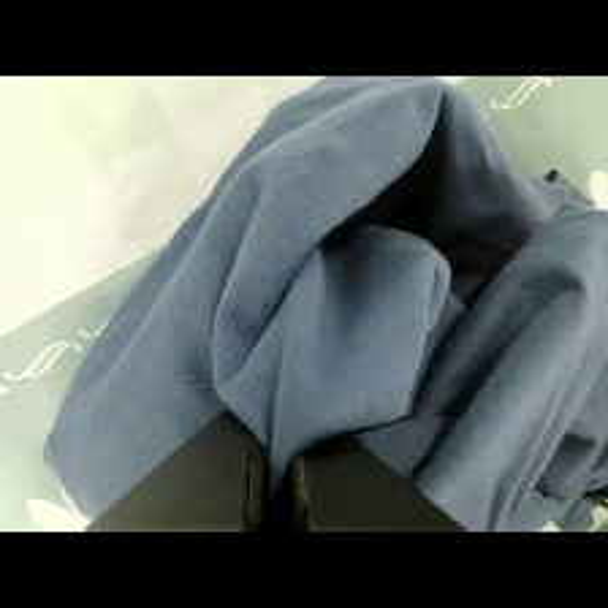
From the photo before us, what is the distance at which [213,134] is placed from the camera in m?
0.270

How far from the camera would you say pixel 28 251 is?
0.861 ft

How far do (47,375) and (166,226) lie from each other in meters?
0.083

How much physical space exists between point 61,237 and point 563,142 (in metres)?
0.243

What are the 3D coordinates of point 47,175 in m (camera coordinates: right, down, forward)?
(-0.092, -0.055, 0.255)

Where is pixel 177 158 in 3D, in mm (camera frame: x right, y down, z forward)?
(-43, -64, 269)

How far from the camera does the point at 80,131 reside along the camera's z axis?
25.4 cm

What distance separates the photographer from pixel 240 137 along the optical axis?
0.898ft

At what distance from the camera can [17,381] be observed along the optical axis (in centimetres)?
27.9

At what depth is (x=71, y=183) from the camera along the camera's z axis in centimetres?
25.9

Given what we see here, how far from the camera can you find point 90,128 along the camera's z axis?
254 millimetres

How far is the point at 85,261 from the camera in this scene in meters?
0.271

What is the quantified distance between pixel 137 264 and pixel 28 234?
1.75 inches

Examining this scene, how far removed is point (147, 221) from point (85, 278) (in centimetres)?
3.5

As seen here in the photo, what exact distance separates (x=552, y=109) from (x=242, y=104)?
155 mm

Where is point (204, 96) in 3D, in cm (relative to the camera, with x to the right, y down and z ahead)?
(-3.2, -8.8, 26.4)

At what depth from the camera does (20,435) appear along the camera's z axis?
28.7cm

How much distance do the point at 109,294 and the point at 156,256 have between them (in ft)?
0.084
